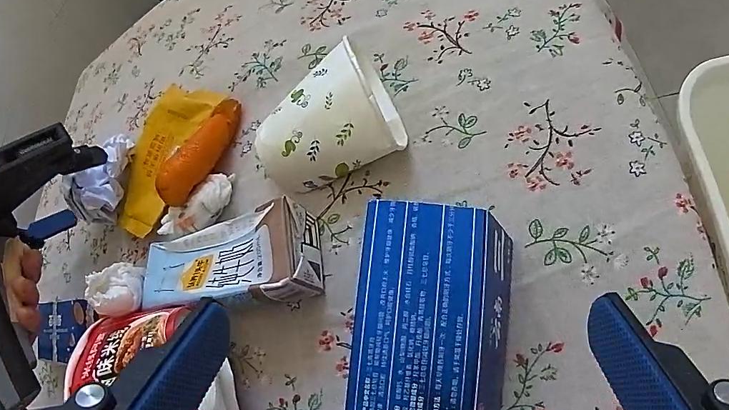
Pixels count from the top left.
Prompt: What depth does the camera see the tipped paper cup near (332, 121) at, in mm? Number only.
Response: 240

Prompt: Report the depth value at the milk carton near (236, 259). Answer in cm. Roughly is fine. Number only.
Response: 23

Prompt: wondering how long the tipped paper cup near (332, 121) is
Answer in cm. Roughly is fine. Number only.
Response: 9

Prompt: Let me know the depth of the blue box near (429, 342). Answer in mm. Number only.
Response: 169

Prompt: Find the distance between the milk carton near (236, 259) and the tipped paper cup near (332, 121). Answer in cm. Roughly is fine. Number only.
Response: 10

